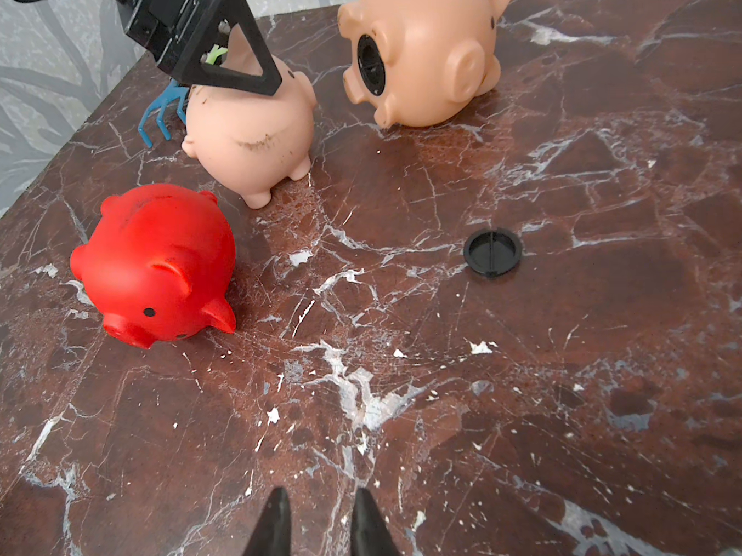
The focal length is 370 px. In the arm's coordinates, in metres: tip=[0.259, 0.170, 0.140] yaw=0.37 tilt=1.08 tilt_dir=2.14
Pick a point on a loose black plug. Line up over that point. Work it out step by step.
Loose black plug: at (492, 252)
Where the gripper would land: (407, 529)
Error right in the picture ≈ 0.078 m
Error up in the picture ≈ 0.150 m
Picture right, in the arm's axes = (cos(yaw), sin(yaw)) = (cos(0.37), sin(0.37)) = (0.932, 0.362)
Picture up, in the arm's axes = (-sin(yaw), cos(yaw)) = (-0.362, 0.932)
Move = error right * picture right + error up * picture up = 0.078 * (0.932, 0.362) + 0.150 * (-0.362, 0.932) = (0.018, 0.168) m
New position = tip + move = (0.259, 0.170) + (0.018, 0.168) = (0.277, 0.338) m
Distance to move = sqrt(0.018^2 + 0.168^2) = 0.169 m
Lined up to begin with (within 0.02 m)? 0.169 >= 0.02, so no
